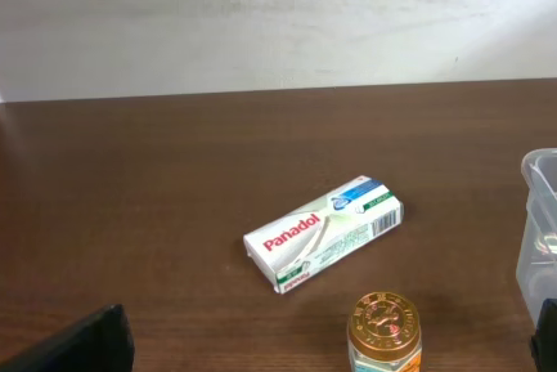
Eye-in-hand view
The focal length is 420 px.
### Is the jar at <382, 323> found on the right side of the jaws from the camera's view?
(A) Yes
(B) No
A

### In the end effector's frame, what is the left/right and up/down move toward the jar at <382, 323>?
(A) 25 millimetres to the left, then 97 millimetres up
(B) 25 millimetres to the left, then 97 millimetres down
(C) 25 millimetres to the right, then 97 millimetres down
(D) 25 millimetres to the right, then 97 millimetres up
C

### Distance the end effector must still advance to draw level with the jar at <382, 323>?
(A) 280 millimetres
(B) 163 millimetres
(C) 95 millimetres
C

